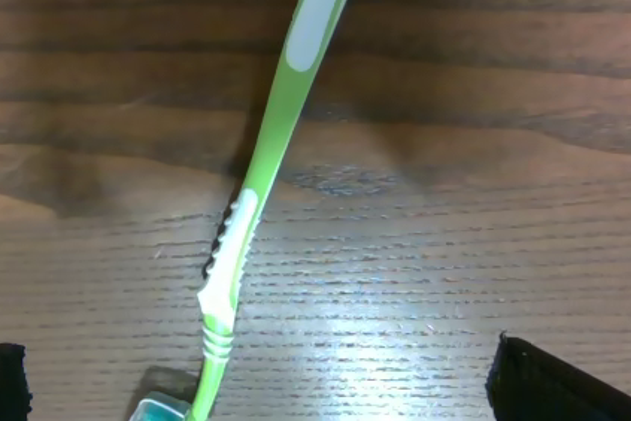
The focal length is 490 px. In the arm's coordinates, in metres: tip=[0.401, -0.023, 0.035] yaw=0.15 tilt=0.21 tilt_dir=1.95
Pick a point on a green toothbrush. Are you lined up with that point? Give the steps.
Green toothbrush: at (252, 217)
Where the gripper would land: (253, 275)
Gap right in the image ~ 0.000 m
Gap up in the image ~ 0.019 m
Image right, in the arm's axes = (cos(yaw), sin(yaw)) = (cos(0.15), sin(0.15)) = (0.989, 0.149)
Image up, in the arm's axes = (-sin(yaw), cos(yaw)) = (-0.149, 0.989)
Move = gap right * image right + gap up * image up = 0.000 * (0.989, 0.149) + 0.019 * (-0.149, 0.989) = (-0.003, 0.019) m
Target = tip + move = (0.401, -0.023) + (-0.003, 0.019) = (0.398, -0.004) m
Length of the move = sqrt((-0.003)**2 + 0.019**2) = 0.019 m
Lined up (within 0.02 m)? 0.019 < 0.02, so yes
